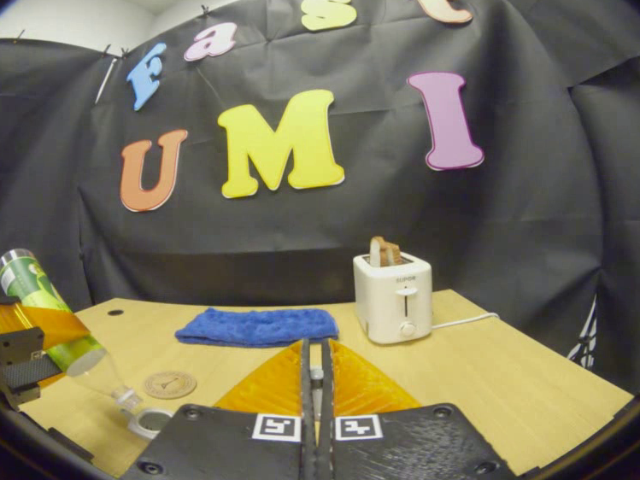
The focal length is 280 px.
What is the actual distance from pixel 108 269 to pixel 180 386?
753mm

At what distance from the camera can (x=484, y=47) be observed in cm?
47.5

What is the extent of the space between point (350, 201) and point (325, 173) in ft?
0.334

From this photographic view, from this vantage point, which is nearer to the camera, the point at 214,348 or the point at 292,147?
the point at 214,348

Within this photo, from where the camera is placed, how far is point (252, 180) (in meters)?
0.697

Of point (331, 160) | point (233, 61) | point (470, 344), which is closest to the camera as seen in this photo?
point (470, 344)

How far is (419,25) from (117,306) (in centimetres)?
138.3

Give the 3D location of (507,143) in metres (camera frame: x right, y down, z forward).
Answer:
(0.449, -0.250, 0.507)

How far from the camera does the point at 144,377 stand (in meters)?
0.337

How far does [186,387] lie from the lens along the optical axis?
0.327m

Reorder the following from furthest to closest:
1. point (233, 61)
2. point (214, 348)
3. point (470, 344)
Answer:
1. point (233, 61)
2. point (214, 348)
3. point (470, 344)

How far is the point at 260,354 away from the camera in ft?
1.501

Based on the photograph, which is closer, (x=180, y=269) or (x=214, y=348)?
(x=214, y=348)

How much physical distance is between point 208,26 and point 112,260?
1.115 meters

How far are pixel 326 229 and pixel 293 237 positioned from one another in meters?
0.086

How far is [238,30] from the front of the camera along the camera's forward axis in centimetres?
69.5

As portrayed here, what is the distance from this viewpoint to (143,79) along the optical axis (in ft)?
2.545

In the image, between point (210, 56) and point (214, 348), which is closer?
point (214, 348)

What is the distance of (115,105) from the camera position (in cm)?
78.2

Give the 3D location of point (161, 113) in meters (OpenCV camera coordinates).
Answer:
(-0.567, -0.498, 0.757)

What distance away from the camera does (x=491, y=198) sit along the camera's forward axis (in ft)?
1.798

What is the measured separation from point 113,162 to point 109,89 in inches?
19.25

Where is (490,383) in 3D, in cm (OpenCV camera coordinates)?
(22.2, 22.0, 26.5)
